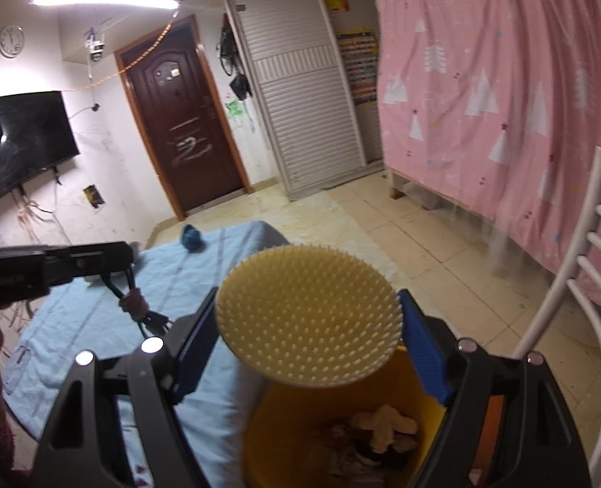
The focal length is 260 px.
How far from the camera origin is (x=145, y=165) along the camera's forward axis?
2.277 m

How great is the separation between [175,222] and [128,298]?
2814 millimetres

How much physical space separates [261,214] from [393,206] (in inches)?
42.77

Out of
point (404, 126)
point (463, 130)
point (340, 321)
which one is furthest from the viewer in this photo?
point (404, 126)

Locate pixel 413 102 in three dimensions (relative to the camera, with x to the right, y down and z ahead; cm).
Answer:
(61.6, -77.3, 118.6)

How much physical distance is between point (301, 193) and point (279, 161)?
346mm

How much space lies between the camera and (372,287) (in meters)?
0.105

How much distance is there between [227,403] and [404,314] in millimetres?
151

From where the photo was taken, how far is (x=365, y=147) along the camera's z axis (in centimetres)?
218.4

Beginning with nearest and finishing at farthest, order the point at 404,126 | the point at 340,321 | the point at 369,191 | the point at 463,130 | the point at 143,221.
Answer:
the point at 340,321 < the point at 463,130 < the point at 404,126 < the point at 369,191 < the point at 143,221

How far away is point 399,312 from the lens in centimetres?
9.8

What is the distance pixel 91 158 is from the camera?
1.573 metres

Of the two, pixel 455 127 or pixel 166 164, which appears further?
pixel 166 164

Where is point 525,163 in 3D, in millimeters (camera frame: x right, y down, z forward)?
(849, -291, 677)

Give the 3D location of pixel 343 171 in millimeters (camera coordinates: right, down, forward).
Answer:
(377, -636, 2224)

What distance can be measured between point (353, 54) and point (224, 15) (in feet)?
3.722

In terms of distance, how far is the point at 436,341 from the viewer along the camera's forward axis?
7.4 cm

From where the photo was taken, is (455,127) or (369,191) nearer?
(455,127)

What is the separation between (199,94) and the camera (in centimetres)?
218.1

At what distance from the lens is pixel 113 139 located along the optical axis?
6.532 feet

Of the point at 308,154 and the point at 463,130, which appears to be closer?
the point at 463,130

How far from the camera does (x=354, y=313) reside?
9.8cm

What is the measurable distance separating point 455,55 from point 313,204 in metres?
1.515
